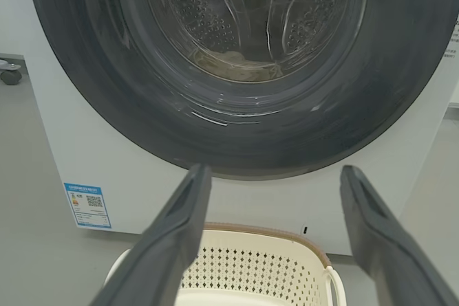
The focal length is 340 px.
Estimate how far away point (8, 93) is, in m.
1.116
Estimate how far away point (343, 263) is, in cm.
65.9
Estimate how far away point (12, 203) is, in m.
0.719
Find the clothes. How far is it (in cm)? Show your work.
Pixel: (237, 66)
Opposite edges: (189, 56), (280, 76)
Size in pixels = √((280 - 189)² + (76 - 56)²) = 93 px
True size ≈ 13.5 cm
Depth = focal length · true size / size in pixels = 340 · 13.5 / 93 = 49.4 cm
